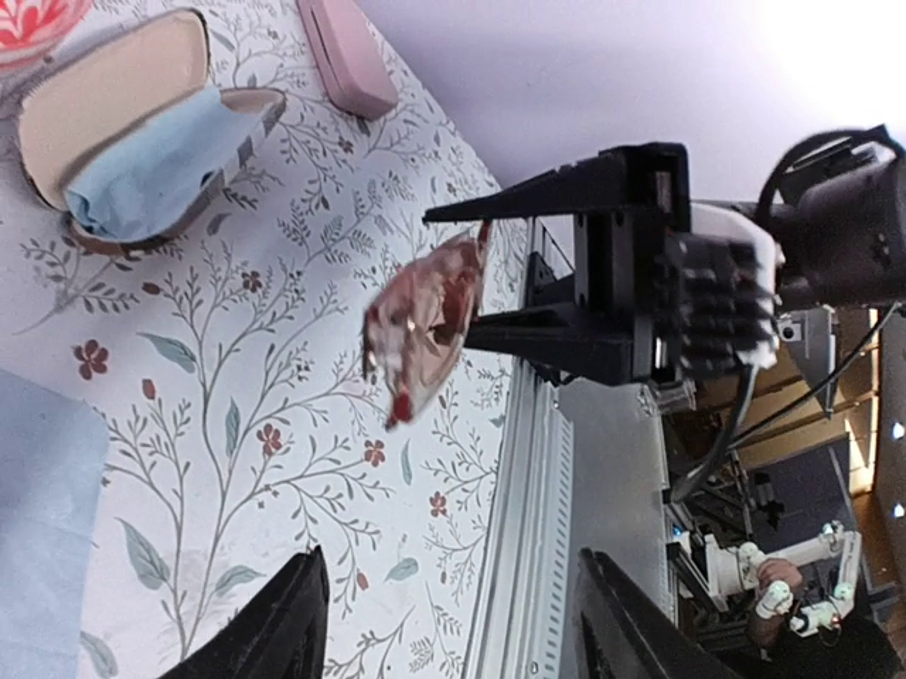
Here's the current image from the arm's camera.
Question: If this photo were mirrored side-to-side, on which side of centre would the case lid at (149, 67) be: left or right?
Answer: right

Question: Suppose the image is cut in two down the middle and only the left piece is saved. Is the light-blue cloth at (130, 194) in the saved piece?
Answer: yes

